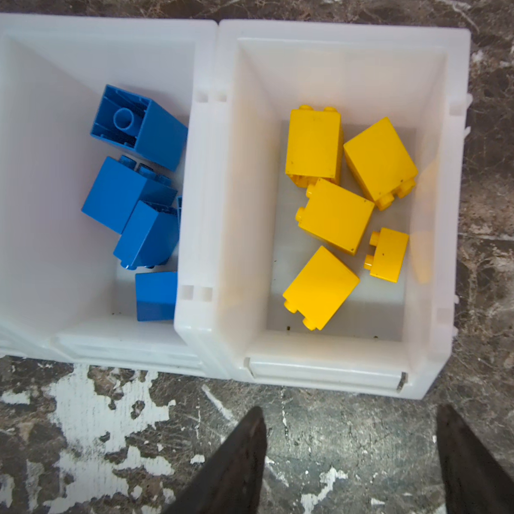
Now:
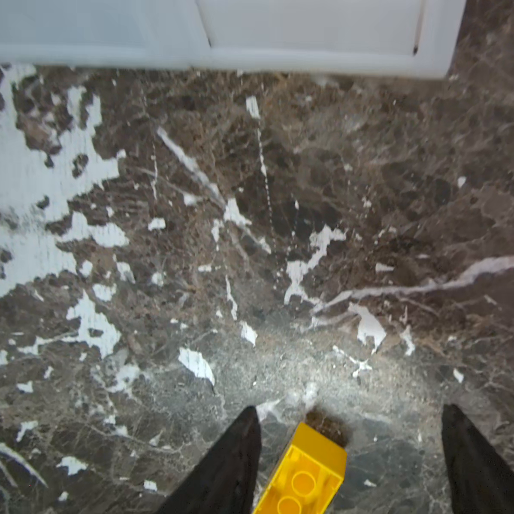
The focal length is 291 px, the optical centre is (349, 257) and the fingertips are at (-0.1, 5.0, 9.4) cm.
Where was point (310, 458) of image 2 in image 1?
out of view
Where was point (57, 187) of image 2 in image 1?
[117, 425]
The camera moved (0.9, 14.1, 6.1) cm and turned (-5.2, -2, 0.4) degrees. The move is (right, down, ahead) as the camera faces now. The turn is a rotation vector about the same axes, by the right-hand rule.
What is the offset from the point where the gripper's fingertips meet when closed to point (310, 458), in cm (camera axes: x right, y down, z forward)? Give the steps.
Same point in image 1: out of view, so can't triangulate
Depth by eye ~ 14.9 cm
Right of the camera ~ -2.0 cm
Down from the camera ~ 9.7 cm
Offset = (right, down, depth) - fingertips = (-2.0, 9.7, 14.9) - (-0.1, 5.0, 9.4) = (-1.9, 4.7, 5.5) cm
Would closing now pinch that exact spot? no
